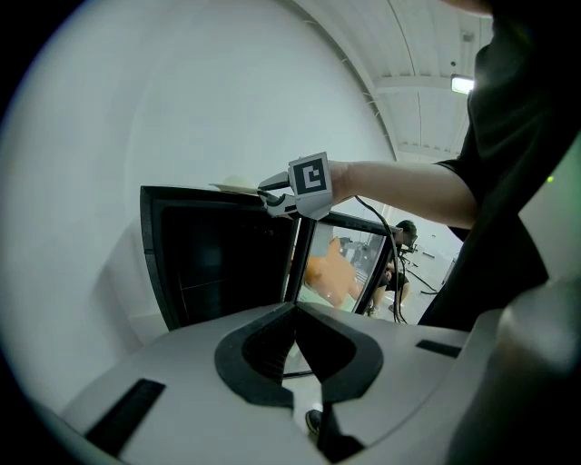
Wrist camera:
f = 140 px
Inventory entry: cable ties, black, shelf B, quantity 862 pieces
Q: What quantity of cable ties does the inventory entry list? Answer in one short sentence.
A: The entry lists 862 pieces.
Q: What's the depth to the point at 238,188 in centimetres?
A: The point at 238,188 sits about 28.0 centimeters away.
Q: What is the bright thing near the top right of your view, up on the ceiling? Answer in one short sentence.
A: It is a ceiling light that is switched on.
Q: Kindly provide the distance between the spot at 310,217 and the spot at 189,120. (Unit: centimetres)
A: They're about 79.2 centimeters apart.
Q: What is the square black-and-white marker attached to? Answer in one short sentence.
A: The marker is on a light-coloured gripper device at the person's hand.
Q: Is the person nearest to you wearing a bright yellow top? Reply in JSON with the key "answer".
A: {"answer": "no"}
